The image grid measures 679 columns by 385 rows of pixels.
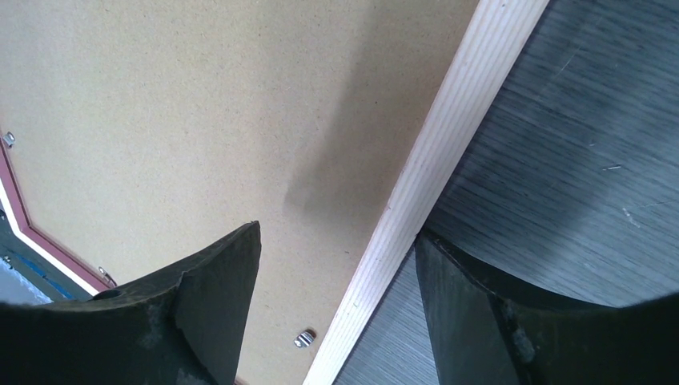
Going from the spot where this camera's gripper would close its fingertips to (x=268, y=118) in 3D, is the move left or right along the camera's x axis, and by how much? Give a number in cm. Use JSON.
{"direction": "left", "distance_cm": 3.0}

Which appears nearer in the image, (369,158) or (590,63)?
(590,63)

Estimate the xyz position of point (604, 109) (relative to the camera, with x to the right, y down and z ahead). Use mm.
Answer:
(80, -26, 105)

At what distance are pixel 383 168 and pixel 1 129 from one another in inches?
13.45

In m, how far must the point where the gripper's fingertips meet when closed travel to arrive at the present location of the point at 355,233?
0.018

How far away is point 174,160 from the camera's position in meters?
0.202

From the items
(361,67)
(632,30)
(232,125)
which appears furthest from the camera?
(232,125)

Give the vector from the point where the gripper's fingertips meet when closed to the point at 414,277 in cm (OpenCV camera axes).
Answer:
(3.8, 2.3, 1.6)

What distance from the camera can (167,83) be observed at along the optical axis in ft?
0.587

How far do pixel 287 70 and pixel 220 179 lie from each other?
7.7 centimetres

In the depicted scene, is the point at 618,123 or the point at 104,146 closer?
the point at 618,123

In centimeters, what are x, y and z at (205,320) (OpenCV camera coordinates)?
(-3.6, 3.4, 9.2)

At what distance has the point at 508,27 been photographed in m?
0.101

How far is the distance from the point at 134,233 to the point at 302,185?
16.8 cm

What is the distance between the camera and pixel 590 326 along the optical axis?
45 millimetres

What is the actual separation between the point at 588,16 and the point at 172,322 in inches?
5.29

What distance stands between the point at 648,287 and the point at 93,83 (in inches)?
11.50

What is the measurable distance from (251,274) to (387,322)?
8.6 cm

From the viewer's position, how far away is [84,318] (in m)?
0.049

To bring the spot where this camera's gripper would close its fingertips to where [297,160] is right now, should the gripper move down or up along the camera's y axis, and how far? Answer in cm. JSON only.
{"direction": "up", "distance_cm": 3.3}

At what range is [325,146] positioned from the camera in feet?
0.498

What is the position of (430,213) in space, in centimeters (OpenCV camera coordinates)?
(3.8, 0.8, 14.7)

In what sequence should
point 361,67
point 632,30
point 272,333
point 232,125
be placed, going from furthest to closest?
1. point 272,333
2. point 232,125
3. point 361,67
4. point 632,30

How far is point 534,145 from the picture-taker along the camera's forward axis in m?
0.118

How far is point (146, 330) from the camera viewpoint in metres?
0.065

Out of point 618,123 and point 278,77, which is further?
point 278,77

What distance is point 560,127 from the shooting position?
0.112 m
